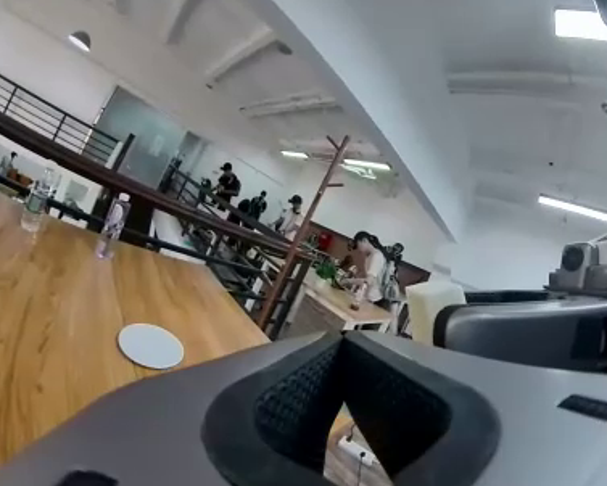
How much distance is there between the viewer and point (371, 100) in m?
1.54

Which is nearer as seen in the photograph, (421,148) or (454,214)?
(421,148)

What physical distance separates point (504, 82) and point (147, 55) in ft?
20.70

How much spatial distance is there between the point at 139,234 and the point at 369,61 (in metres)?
1.80

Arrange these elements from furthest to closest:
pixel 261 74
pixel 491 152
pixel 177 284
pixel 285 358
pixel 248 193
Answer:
pixel 248 193 > pixel 261 74 > pixel 491 152 > pixel 177 284 > pixel 285 358

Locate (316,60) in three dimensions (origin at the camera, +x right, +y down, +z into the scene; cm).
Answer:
(4.6, -110.5, 123.5)

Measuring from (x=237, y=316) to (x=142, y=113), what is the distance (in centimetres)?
595.1

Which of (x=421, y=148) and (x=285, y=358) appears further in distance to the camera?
(x=421, y=148)

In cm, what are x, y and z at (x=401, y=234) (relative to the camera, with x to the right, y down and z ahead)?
(200.0, -15.6, 470.4)

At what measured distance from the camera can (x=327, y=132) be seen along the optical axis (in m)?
4.95

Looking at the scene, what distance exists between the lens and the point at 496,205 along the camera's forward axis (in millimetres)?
3554

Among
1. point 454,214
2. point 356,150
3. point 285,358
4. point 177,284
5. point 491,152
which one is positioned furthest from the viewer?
point 356,150

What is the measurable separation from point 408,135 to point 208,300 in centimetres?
205.6

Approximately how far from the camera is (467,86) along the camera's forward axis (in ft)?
6.19

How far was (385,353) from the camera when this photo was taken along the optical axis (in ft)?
0.28

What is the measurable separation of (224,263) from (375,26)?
1969 millimetres

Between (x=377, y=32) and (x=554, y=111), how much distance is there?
82.32 inches

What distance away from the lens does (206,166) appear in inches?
231.60

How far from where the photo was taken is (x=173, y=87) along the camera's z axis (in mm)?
4565

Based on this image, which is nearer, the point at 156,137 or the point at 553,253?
the point at 553,253

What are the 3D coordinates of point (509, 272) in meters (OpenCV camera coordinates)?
(3.447, 0.611, 3.260)

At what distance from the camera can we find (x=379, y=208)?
16.926 ft

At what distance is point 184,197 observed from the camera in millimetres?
4804
